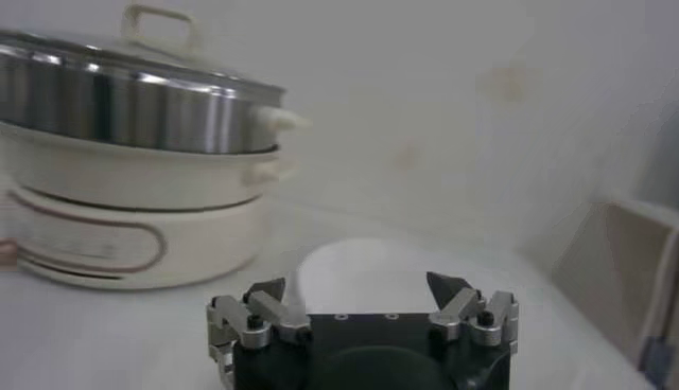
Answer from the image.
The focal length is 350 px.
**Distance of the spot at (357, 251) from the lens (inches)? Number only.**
20.2

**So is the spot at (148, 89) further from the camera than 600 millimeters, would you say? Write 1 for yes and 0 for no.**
0

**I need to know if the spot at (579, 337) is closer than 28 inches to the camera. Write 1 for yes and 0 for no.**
1

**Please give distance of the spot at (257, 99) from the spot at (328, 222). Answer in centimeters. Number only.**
34.7

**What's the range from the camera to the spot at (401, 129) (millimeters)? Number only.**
704

